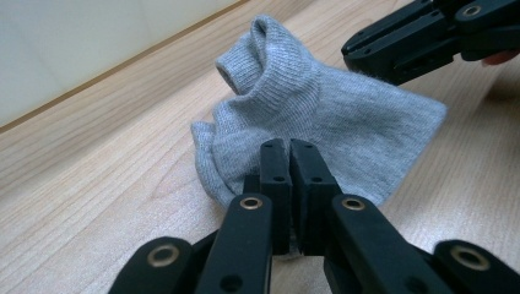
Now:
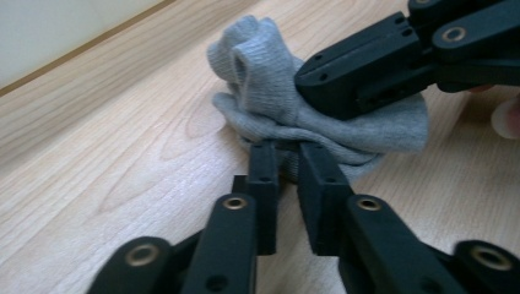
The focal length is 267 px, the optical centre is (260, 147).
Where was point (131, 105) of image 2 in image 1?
[176, 108]
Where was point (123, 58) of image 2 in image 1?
[167, 68]
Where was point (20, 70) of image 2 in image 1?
[82, 77]
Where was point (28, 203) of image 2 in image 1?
[90, 189]
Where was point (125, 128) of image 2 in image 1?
[172, 127]
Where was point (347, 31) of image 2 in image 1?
hidden
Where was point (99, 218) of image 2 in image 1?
[152, 203]
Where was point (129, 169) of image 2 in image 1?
[177, 162]
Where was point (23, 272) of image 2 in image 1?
[90, 247]
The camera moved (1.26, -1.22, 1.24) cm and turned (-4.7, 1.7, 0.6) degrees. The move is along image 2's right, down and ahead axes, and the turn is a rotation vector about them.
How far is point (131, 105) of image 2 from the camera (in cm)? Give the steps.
Match in image 1: (176, 108)
Lens distortion: small
Corrected for the turn = (176, 108) rotated by (4.7, -1.7, -0.6) degrees = (165, 86)
Disparity in x = 165 − 131 = 34 px
Pixels from centre = 165 − 260 = -95 px
Depth = (focal length × move right − pixels from centre × move ahead) ÷ disparity = (267 × 1.26 − (-95) × 1.24) ÷ 34 = (336.42 − (-117.8)) ÷ 34 = 454.22 ÷ 34 = 13.4 cm
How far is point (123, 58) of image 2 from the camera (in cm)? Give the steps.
Match in image 1: (167, 68)
Lens distortion: small
Corrected for the turn = (167, 68) rotated by (4.7, -1.7, -0.6) degrees = (154, 44)
Disparity in x = 154 − 123 = 31 px
Pixels from centre = 154 − 260 = -106 px
Depth = (focal length × move right − pixels from centre × move ahead) ÷ disparity = (267 × 1.26 − (-106) × 1.24) ÷ 31 = (336.42 − (-131.44)) ÷ 31 = 467.86 ÷ 31 = 15.1 cm
